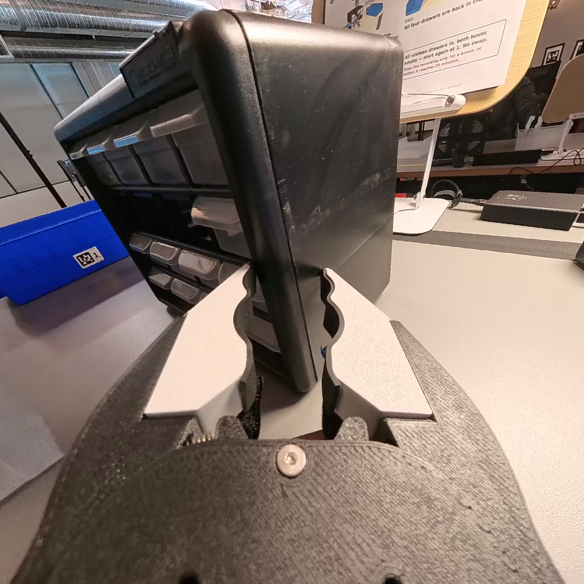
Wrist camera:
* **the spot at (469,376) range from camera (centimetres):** 18.8
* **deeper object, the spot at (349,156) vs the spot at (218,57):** spot at (349,156)
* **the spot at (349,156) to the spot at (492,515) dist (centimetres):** 15.8
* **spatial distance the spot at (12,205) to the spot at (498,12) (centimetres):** 767.9
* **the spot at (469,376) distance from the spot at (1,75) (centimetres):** 814.8
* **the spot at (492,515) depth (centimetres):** 4.7
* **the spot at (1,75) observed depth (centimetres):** 455.8
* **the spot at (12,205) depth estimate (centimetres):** 497.5
